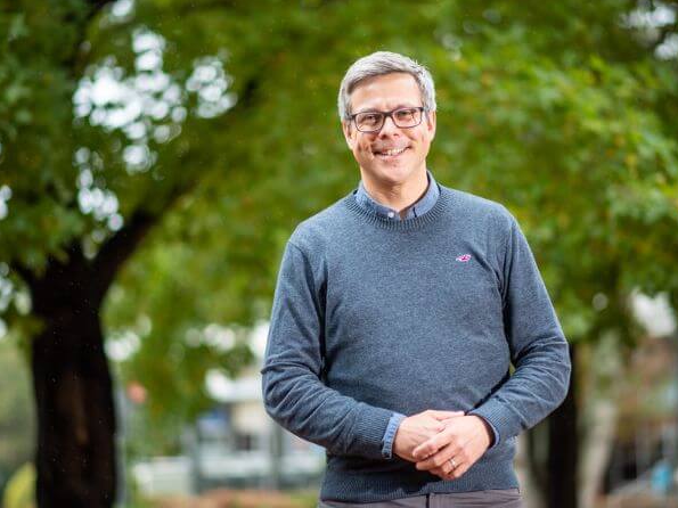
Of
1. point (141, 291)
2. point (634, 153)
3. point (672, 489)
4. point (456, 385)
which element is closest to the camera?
point (456, 385)

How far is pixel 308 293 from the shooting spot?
281 cm

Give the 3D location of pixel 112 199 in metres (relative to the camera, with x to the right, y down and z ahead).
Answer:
(-1.82, -0.44, 9.85)

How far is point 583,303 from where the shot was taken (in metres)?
10.9

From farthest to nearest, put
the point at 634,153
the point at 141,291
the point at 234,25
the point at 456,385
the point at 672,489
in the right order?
the point at 672,489
the point at 141,291
the point at 234,25
the point at 634,153
the point at 456,385

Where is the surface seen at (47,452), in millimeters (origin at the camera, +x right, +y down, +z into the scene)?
(-2431, 1657, 10225)

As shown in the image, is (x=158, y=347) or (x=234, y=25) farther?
(x=158, y=347)

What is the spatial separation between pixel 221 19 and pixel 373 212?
7.58 metres

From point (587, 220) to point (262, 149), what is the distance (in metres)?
3.36

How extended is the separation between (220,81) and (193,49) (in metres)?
0.45

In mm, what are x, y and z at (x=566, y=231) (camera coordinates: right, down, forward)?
(1753, -171, 9332)

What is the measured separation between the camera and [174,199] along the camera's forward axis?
424 inches

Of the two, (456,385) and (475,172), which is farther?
(475,172)

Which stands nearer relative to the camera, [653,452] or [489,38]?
[489,38]

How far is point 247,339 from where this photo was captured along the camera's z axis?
1738 centimetres

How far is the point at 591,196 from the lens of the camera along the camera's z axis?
8961 millimetres

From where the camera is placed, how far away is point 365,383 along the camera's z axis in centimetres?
277

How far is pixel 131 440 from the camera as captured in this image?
2275 centimetres

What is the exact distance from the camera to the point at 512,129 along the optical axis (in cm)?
905

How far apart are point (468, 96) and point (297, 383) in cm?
658

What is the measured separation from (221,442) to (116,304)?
4143 cm

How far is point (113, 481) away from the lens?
409 inches

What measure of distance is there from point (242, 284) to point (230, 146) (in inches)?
128
